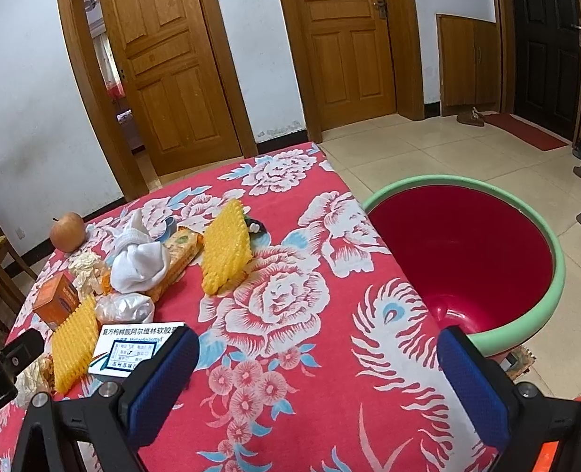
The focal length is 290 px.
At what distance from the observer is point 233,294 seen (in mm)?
242

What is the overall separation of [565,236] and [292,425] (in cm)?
131.2

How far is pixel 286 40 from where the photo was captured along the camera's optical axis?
1491 millimetres

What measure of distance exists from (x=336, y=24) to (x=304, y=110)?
748 millimetres

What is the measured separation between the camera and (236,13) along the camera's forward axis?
1.314 m

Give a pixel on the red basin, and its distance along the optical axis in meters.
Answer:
(462, 252), 0.378 meters

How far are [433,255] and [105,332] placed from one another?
1.425ft

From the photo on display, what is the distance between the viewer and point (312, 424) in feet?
0.470

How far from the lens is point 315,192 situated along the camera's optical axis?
346mm

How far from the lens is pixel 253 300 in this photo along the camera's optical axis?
0.232 m

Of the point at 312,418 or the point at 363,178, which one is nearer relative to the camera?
the point at 312,418

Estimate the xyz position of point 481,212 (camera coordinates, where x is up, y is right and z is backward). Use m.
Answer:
(0.033, 0.249, -0.320)

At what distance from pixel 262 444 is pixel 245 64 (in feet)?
6.000

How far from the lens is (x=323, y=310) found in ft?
0.687

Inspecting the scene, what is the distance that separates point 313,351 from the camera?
0.184 m

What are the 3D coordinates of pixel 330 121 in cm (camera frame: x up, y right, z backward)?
(88.7, 29.4, -210.1)

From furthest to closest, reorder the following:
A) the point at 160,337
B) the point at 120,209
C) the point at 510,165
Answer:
the point at 510,165, the point at 120,209, the point at 160,337

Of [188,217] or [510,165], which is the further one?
[510,165]
